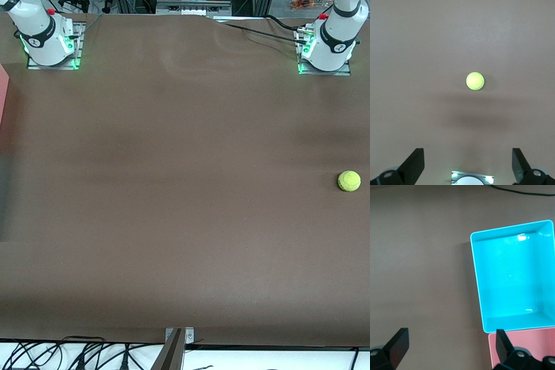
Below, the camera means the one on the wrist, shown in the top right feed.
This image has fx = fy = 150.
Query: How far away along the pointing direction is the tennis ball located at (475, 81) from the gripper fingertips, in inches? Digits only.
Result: 14.5
